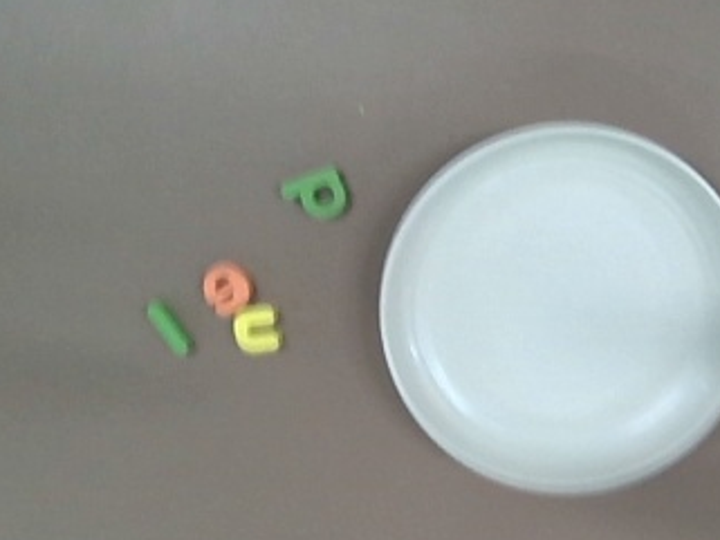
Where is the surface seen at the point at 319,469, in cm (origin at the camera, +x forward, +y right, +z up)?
(51.6, -2.4, -11.9)

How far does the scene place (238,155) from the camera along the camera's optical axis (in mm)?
492

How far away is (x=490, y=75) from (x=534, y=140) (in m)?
0.04

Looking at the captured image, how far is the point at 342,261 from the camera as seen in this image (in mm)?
491

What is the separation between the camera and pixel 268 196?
492 mm

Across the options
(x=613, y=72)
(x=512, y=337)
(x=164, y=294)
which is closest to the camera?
(x=613, y=72)

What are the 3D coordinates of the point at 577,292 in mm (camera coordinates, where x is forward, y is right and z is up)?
(464, 118, -12)

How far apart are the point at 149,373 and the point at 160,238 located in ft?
0.26

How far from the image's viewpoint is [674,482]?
476 mm

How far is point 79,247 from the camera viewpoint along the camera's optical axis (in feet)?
1.70

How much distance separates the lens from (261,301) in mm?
504

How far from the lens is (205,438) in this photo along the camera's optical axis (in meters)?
0.53

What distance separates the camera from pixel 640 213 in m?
0.45

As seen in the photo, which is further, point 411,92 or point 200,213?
point 200,213

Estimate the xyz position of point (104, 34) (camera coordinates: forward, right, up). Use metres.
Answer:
(0.494, -0.130, 0.120)

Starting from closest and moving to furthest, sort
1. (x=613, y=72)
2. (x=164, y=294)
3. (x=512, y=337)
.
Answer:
(x=613, y=72)
(x=512, y=337)
(x=164, y=294)

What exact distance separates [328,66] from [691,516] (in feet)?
1.07

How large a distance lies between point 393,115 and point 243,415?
0.19 meters

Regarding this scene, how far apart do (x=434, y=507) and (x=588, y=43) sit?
275mm

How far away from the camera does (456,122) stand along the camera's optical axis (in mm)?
466

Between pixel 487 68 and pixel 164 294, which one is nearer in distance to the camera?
pixel 487 68

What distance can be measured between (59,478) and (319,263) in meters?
0.21

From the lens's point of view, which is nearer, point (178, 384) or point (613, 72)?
point (613, 72)
